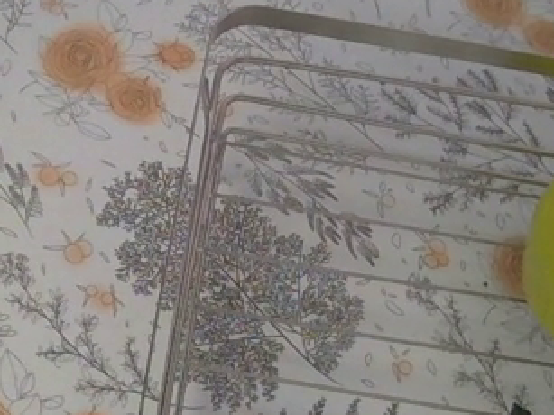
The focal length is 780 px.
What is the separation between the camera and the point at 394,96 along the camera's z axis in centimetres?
47.6

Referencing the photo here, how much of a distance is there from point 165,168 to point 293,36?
0.120 metres

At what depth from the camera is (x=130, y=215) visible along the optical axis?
1.361 ft

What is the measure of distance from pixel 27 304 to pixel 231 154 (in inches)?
5.54

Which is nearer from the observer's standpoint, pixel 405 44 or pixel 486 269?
pixel 486 269

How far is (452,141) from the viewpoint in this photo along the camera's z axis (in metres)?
0.472

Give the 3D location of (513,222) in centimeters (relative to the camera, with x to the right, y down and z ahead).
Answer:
(13.1, 0.9, 45.8)

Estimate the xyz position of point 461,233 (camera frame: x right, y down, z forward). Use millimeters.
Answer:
(100, 15, 449)

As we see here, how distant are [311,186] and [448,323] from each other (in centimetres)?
10.4

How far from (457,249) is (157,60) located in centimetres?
20.3

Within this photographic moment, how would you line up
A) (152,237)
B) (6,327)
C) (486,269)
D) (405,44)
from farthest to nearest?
(405,44) > (486,269) > (152,237) > (6,327)

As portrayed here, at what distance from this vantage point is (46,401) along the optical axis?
0.369 meters

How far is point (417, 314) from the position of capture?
42.5 centimetres

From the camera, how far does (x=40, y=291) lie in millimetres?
389

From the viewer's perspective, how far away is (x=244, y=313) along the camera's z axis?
40.7 cm

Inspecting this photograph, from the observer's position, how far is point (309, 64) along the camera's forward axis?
474mm

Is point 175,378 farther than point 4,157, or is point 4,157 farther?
point 4,157

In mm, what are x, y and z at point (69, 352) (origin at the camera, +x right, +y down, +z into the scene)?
(-106, 73, 381)

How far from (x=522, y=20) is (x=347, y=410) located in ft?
0.911

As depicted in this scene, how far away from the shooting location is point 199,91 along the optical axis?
17.81 inches

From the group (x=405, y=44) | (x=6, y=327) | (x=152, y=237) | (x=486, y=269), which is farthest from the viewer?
(x=405, y=44)

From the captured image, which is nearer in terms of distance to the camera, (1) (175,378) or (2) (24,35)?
(1) (175,378)

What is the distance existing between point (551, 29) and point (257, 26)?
190 millimetres
